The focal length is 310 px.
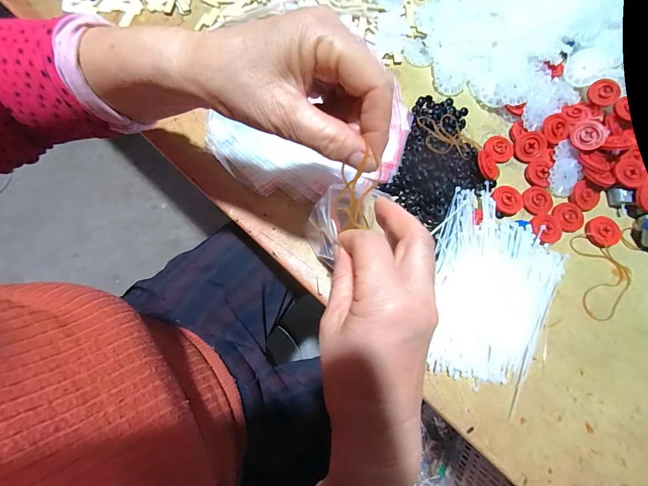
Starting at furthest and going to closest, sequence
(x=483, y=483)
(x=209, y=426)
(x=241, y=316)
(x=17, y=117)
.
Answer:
(x=483, y=483) → (x=241, y=316) → (x=209, y=426) → (x=17, y=117)

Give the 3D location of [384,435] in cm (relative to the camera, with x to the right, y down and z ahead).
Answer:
(3.2, 10.1, 16.1)

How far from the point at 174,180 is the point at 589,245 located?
1.140 meters

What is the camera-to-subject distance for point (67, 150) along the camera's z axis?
1113mm

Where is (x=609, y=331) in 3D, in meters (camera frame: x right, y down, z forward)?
(0.284, 0.087, 0.306)

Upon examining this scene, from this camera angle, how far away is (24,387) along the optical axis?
0.567 ft

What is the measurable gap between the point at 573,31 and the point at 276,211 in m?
0.407

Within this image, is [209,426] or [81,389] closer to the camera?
[81,389]

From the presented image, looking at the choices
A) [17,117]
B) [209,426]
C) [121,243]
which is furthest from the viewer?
[121,243]

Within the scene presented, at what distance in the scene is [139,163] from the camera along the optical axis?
1114 millimetres

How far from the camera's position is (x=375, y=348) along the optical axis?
157mm

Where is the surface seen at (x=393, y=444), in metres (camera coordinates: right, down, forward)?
(0.036, 0.106, 0.162)

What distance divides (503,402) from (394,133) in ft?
0.936

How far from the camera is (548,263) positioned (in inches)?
12.33

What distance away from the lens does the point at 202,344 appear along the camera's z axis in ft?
1.233

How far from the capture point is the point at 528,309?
0.990 feet

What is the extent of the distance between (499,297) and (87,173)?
1342 millimetres

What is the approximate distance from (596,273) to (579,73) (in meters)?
0.236

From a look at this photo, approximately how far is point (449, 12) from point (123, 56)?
15.39 inches

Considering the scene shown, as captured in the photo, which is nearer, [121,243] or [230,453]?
[230,453]

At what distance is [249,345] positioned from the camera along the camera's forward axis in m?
0.420

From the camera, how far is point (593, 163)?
332mm

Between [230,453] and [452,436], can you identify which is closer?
[230,453]
